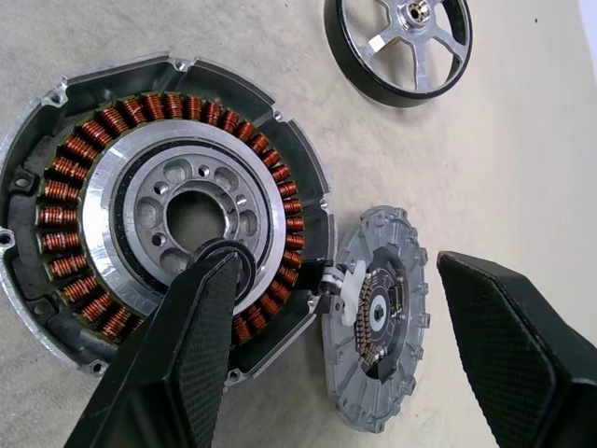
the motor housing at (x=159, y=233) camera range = 0.098 m
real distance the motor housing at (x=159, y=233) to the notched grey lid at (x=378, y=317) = 0.096 m
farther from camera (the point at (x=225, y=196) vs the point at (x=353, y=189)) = the point at (x=353, y=189)
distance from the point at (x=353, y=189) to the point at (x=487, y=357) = 0.109 m
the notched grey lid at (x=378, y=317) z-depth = 0.153 m
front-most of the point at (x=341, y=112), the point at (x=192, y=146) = the point at (x=192, y=146)
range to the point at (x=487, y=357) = 0.077 m
